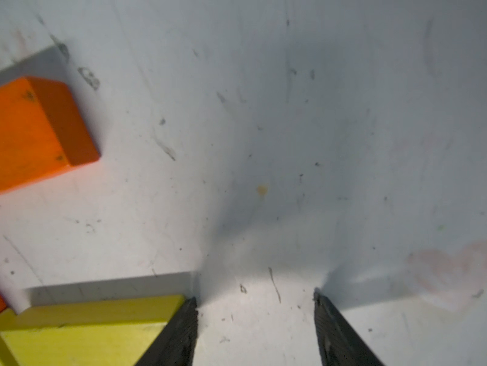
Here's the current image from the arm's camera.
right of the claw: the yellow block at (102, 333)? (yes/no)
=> no
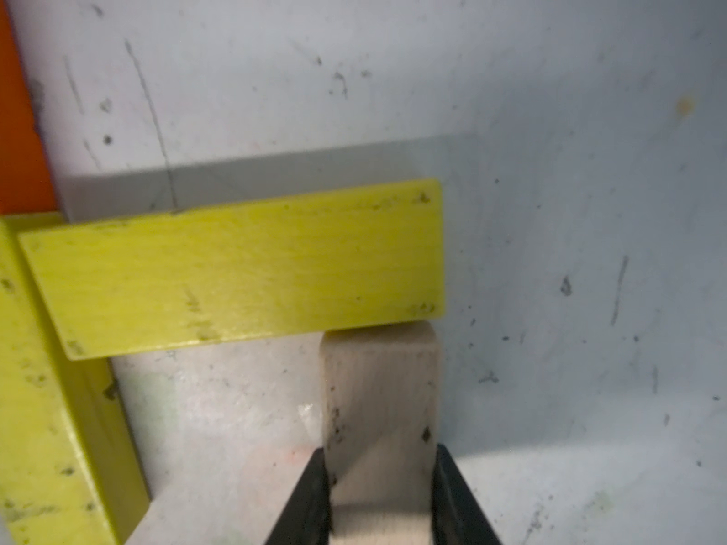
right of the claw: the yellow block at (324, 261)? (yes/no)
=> no
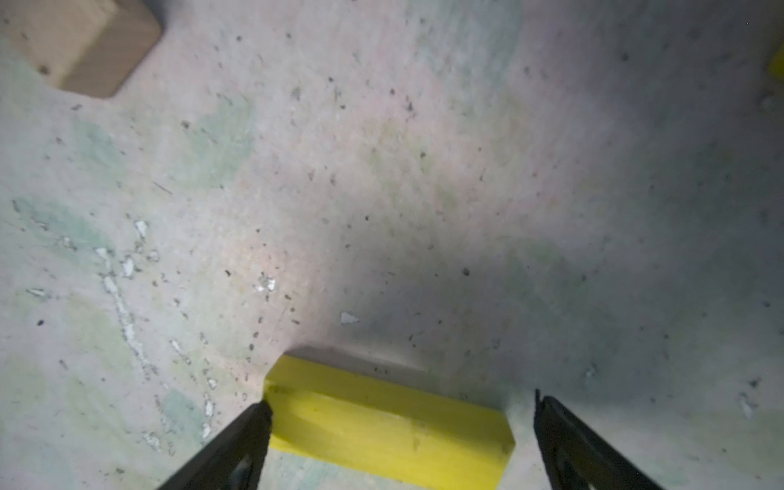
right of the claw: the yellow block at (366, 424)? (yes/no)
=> no
